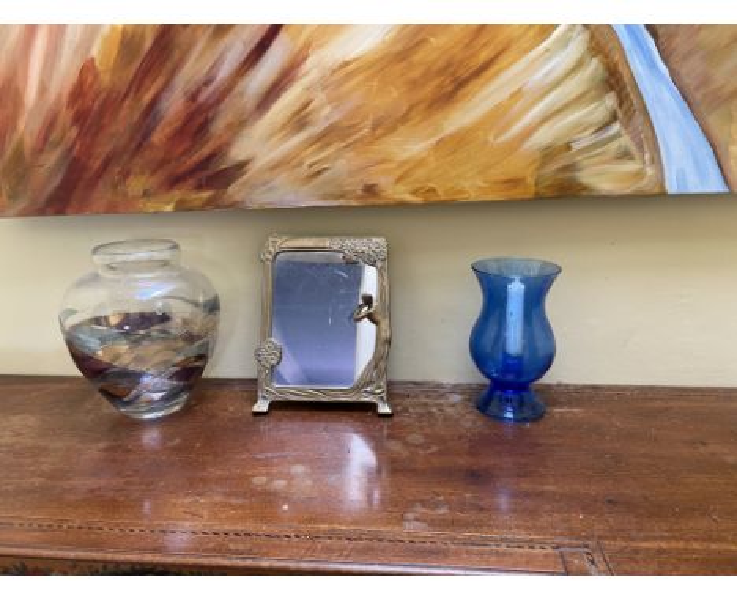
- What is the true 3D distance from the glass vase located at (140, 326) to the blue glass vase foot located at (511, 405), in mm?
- about 483 mm
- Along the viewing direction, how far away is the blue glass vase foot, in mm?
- about 940 mm
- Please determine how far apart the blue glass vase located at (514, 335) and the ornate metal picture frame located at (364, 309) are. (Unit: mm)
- about 193 mm
